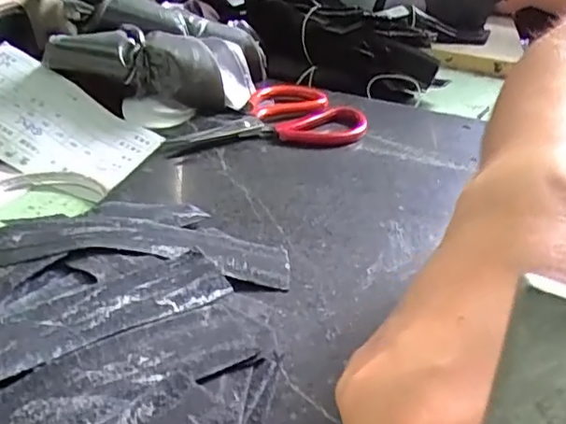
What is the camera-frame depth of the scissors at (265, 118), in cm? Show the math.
Edges: (166, 139), (367, 127)
True size across the line of sight ≈ 17.8 cm
Size in the image = √((367 − 166)² + (139 − 127)²) = 201 px
Focal length ≈ 580 px
Distance from the camera = focal length × true size / size in the image = 580 × 17.8 / 201 = 51.4 cm
